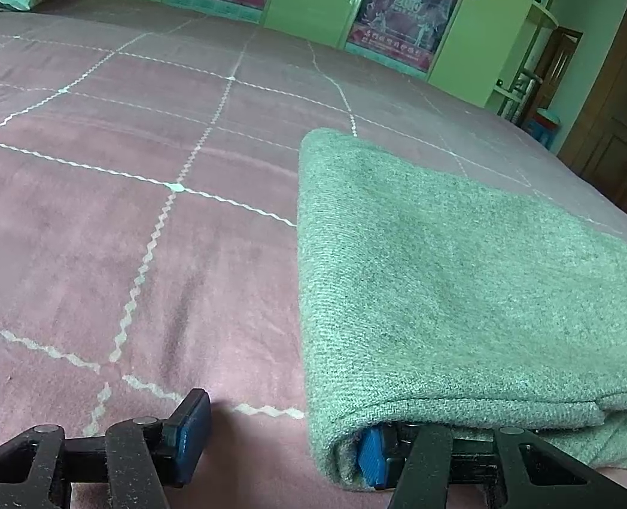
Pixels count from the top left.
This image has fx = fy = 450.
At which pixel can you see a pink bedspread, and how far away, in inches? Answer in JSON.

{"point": [40, 217], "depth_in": 7.8}

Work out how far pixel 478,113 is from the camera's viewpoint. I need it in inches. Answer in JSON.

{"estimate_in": 46.7}

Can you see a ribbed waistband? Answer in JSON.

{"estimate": false}

